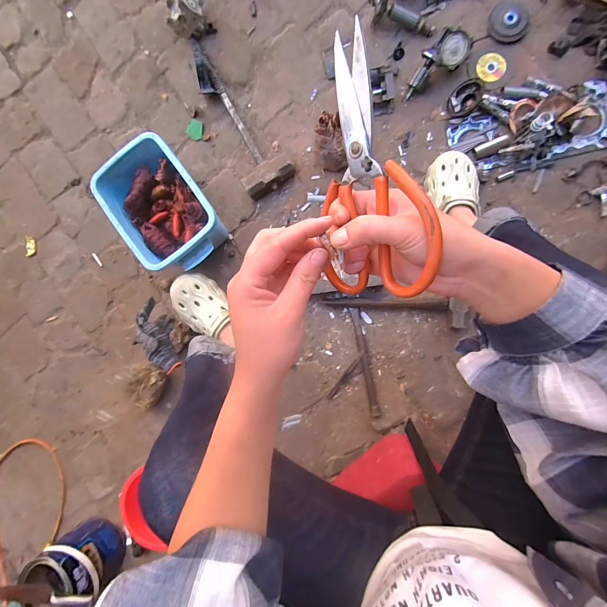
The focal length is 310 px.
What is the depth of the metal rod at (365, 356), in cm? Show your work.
Opposite edges: (353, 307), (377, 419)
True size across the view ≈ 28.8 cm
Size in the image = √((377 − 353)² + (419 − 307)²) = 115 px
Depth = focal length × true size ÷ size in the image = 310 × 28.8 ÷ 115 = 77.6 cm
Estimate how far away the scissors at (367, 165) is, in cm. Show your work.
Opposite edges: (358, 19), (381, 278)
True size across the view ≈ 19.8 cm
Size in the image = √((381 − 358)² + (278 − 19)²) = 260 px
Depth = focal length × true size ÷ size in the image = 310 × 19.8 ÷ 260 = 23.6 cm
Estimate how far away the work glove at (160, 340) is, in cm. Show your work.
Opposite edges: (152, 298), (153, 364)
True size across the view ≈ 14.7 cm
Size in the image = √((153 − 152)² + (364 − 298)²) = 66 px
Depth = focal length × true size ÷ size in the image = 310 × 14.7 ÷ 66 = 69.0 cm
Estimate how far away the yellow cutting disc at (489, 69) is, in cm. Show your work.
Opposite edges: (475, 67), (506, 67)
True size across the view ≈ 7.3 cm
Size in the image = 506 − 475 = 31 px
Depth = focal length × true size ÷ size in the image = 310 × 7.3 ÷ 31 = 73.0 cm
